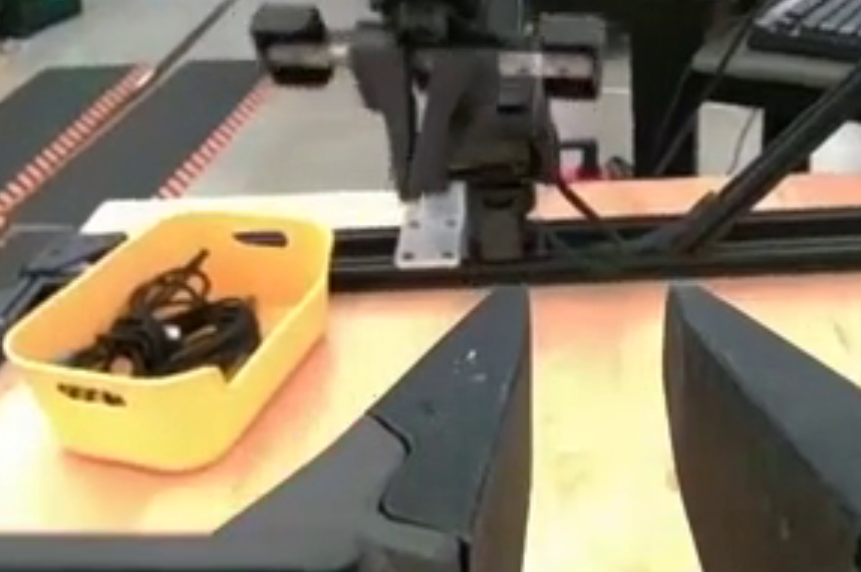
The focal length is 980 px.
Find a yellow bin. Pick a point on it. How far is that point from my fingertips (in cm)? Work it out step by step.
Where the fingertips would meet: at (594, 347), depth ~ 11.0 cm
Yellow bin: at (167, 422), depth ~ 55.7 cm
Forward = object depth - fingertip depth = 55.7 - 11.0 = 44.7 cm
Right of the fingertips ~ -20.3 cm
Down from the fingertips ~ 12.2 cm
Distance = sqrt(forward**2 + right**2 + down**2) = sqrt(44.7**2 + (-20.3)**2 + 12.2**2) = 50.6 cm
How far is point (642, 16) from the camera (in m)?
1.023
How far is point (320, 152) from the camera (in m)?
3.023
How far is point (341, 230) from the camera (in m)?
0.805
